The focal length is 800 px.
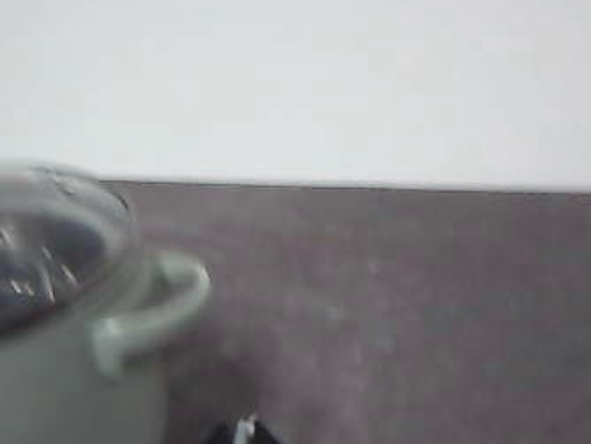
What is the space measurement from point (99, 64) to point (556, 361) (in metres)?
0.550

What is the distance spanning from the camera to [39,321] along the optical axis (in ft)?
0.950

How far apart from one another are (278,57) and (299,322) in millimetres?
331

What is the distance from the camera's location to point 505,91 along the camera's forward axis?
768 millimetres

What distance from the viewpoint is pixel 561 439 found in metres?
0.429

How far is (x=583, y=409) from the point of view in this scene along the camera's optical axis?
17.89 inches

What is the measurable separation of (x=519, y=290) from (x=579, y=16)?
0.280m

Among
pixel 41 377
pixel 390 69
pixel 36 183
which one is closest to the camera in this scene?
pixel 41 377

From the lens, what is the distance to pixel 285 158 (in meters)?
0.833

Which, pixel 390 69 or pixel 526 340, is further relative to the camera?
pixel 390 69

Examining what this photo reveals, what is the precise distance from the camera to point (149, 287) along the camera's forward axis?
35.7 cm

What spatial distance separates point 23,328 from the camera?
0.285 meters

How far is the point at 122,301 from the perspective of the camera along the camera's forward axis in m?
0.332

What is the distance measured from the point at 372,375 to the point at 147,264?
189 mm

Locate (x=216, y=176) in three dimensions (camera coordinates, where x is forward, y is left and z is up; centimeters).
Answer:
(85.3, 8.4, 4.9)

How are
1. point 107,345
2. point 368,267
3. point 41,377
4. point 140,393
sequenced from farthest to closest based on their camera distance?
1. point 368,267
2. point 140,393
3. point 107,345
4. point 41,377

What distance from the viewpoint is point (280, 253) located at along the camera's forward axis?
0.667 meters

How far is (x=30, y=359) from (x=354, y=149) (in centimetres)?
56.5

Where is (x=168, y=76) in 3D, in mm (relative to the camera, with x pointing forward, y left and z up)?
(822, 129, 148)

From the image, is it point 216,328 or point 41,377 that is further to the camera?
point 216,328

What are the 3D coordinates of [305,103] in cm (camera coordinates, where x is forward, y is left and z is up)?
(80.7, -0.9, 11.7)

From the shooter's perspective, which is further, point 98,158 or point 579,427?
point 98,158

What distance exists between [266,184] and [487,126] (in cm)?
22.2
